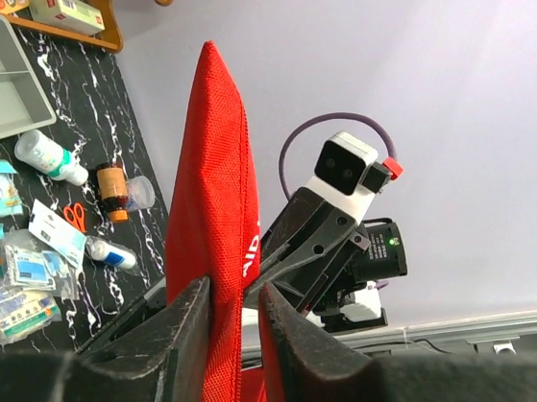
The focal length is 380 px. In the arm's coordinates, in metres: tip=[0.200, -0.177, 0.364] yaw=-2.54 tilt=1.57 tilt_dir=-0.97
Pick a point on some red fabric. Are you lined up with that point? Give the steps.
Red fabric: pixel (212, 227)
Spot straight below the gripper: (232, 280)
Error right in the image ≈ -0.021 m
Error up in the image ≈ 0.011 m
Image right, in the arm's axes = (cos(yaw), sin(yaw)) = (cos(-2.54), sin(-2.54)) = (-0.824, -0.566)
Image up, in the arm's axes = (-sin(yaw), cos(yaw)) = (0.566, -0.824)
Move = error right × image right + error up × image up = -0.021 × (-0.824, -0.566) + 0.011 × (0.566, -0.824) = (0.024, 0.003) m
Target = tip + move = (0.200, -0.177) + (0.024, 0.003) = (0.224, -0.174) m
Length of the move = √(0.024² + 0.003²) = 0.024 m
Lined up (within 0.02 m)? 0.024 ≥ 0.02, so no
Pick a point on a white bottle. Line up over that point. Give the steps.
White bottle: pixel (37, 151)
Spot straight below the gripper: (232, 280)
Error right in the image ≈ 0.076 m (measured in the arm's xy plane; from this camera angle, the point appears left of the landing spot)
Error up in the image ≈ 0.313 m
Image right, in the arm's axes = (cos(yaw), sin(yaw)) = (cos(-2.54), sin(-2.54)) = (-0.824, -0.566)
Image up, in the arm's axes = (-sin(yaw), cos(yaw)) = (0.566, -0.824)
Move = error right × image right + error up × image up = 0.076 × (-0.824, -0.566) + 0.313 × (0.566, -0.824) = (0.115, -0.301) m
Target = tip + move = (0.200, -0.177) + (0.115, -0.301) = (0.315, -0.478) m
Length of the move = √(0.115² + (-0.301)²) = 0.322 m
Lined up before moving (within 0.02 m)? 0.322 ≥ 0.02, so no
